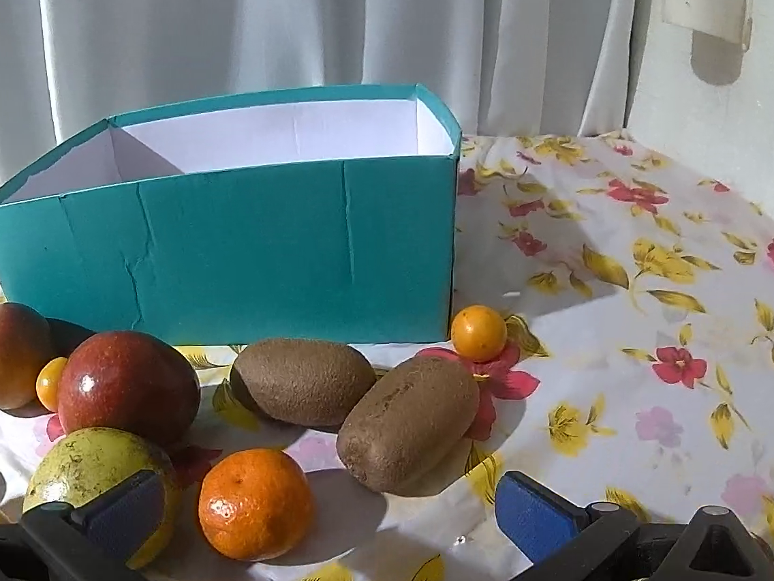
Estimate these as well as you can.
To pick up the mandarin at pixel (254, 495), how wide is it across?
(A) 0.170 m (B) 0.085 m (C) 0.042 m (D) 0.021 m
C
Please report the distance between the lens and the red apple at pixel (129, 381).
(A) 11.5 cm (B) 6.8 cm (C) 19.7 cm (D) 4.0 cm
C
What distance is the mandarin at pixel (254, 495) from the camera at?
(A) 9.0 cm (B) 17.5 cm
B
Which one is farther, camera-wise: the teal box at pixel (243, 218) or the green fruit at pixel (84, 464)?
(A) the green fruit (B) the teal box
B
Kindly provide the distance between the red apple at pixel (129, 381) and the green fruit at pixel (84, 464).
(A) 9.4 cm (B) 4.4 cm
B
